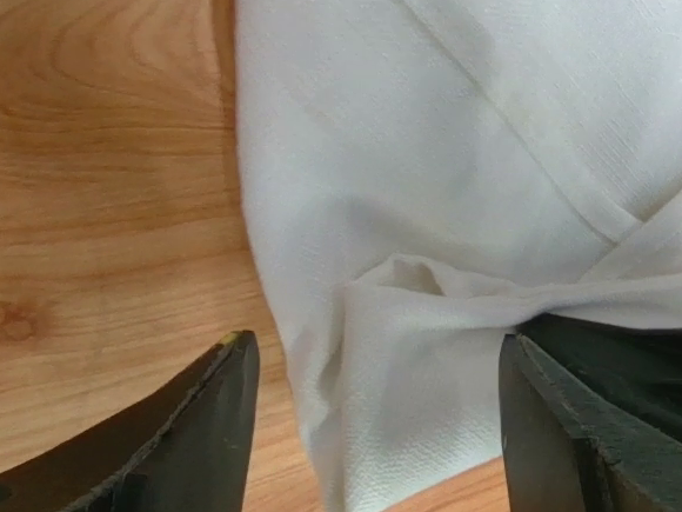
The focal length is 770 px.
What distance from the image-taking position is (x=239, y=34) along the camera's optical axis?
0.495 feet

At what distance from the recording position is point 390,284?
18.3 centimetres

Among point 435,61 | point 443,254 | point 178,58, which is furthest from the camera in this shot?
point 443,254

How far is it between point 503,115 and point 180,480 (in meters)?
0.122

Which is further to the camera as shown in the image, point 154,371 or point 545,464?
point 154,371

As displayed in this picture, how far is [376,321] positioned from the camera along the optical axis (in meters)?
0.172

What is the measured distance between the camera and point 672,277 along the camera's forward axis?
206 mm

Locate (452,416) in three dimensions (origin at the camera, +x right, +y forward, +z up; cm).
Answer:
(2.6, 17.8, -3.7)

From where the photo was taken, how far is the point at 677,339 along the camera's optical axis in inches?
7.29

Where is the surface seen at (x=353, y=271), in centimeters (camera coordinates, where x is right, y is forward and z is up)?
(0.3, 18.0, -0.4)

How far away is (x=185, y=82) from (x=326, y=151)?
3.4 centimetres

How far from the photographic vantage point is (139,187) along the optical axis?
0.157 metres

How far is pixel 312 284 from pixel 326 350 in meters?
0.016

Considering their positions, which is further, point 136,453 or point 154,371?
point 154,371

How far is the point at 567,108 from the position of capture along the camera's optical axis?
0.188m

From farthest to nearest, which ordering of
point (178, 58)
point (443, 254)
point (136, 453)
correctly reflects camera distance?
point (443, 254) → point (178, 58) → point (136, 453)

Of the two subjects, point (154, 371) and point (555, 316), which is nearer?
point (154, 371)

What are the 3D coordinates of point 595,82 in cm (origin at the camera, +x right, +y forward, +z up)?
(6.4, 18.8, 4.3)

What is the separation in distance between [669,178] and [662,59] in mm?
35

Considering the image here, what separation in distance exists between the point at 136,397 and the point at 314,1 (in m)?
0.096

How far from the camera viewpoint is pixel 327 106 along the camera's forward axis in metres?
0.164

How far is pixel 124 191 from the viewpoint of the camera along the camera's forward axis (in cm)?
15.6
